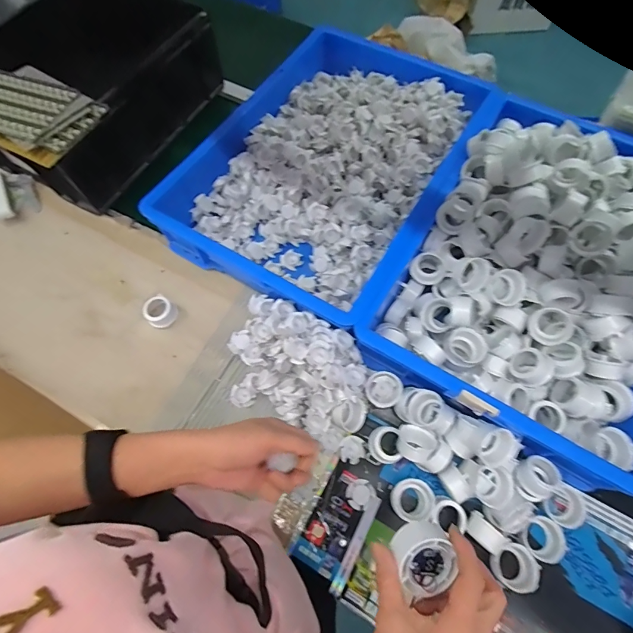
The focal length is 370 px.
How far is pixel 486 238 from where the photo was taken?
0.59m

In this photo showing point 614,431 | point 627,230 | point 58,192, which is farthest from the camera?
point 58,192

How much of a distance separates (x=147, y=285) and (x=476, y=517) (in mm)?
662

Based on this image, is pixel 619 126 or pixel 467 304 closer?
pixel 467 304

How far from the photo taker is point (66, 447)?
31.1cm

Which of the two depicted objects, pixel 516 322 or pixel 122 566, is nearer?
pixel 122 566

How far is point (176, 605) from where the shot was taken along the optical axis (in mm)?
222

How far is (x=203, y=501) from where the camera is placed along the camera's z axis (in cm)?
41.4

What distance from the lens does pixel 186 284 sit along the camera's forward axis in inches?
27.39

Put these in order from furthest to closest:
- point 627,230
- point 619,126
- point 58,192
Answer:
point 58,192 > point 619,126 > point 627,230

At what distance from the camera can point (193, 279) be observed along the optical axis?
2.288ft

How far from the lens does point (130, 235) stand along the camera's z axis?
737mm

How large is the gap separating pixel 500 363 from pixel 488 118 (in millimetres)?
476

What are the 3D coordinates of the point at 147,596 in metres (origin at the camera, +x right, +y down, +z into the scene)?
(-0.093, 0.154, 0.202)

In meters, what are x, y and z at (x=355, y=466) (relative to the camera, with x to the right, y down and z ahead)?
(0.059, 0.227, 0.555)

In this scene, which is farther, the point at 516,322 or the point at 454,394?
the point at 516,322

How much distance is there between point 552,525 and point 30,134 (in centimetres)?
94.4

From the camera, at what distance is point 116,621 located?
17.8 centimetres

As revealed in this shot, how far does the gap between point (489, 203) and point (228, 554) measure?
0.62 m

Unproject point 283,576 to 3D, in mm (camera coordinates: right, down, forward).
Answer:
(-36, 279, 394)

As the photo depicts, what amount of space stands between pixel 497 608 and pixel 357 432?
0.985 ft

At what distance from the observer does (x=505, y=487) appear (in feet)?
1.62

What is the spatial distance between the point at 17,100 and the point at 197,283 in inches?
15.36
